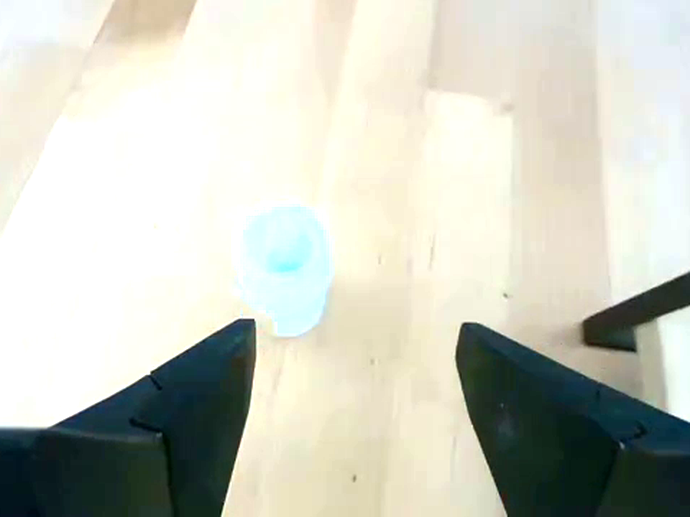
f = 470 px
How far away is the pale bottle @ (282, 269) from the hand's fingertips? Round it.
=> About 2 inches
